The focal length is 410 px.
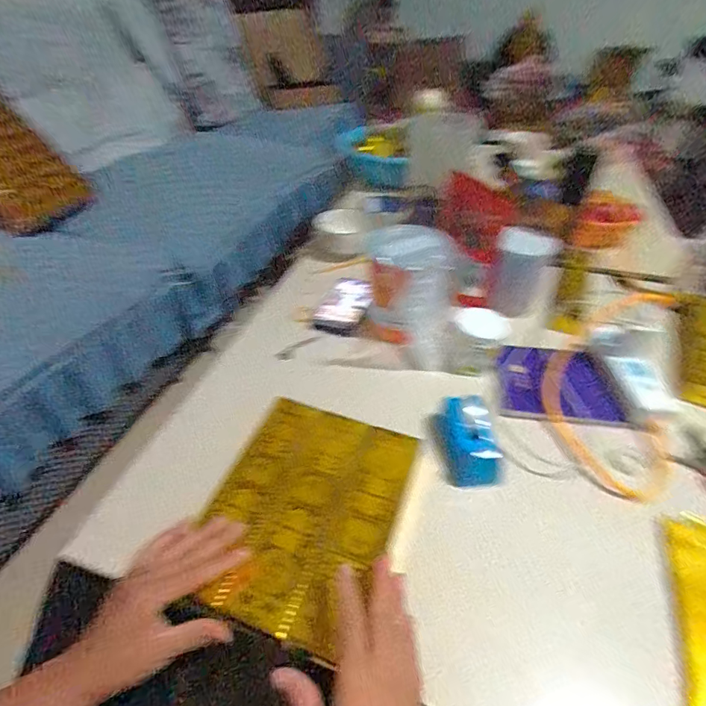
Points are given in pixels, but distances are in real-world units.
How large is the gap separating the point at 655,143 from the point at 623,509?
7.357 ft

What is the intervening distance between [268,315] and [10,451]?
42.0 centimetres

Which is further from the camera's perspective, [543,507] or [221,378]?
[221,378]

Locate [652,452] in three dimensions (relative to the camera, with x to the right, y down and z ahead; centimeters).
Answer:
(39.5, 13.1, 54.6)

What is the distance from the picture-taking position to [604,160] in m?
1.206

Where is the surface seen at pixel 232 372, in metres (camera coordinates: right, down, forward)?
(-0.189, 0.030, 0.650)

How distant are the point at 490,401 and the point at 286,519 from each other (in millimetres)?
349

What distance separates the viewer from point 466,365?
65.1 cm

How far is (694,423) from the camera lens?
568 millimetres

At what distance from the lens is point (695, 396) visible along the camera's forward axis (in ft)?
1.941

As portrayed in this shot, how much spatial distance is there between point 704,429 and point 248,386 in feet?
2.130

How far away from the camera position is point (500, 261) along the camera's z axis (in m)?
0.701

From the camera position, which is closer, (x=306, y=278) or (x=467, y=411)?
(x=467, y=411)

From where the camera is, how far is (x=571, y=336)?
68.8 centimetres

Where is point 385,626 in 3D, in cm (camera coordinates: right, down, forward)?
(2.5, 21.5, 32.5)

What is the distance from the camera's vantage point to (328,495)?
0.471 m

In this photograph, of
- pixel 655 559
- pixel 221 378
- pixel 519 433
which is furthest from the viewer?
pixel 221 378

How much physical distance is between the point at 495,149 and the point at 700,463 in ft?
3.899

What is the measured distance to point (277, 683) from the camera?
321mm

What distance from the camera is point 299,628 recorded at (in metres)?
0.372

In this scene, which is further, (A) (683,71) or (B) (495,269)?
(A) (683,71)

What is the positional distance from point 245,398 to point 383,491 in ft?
0.912

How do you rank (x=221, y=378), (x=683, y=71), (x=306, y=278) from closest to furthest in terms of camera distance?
(x=221, y=378), (x=306, y=278), (x=683, y=71)
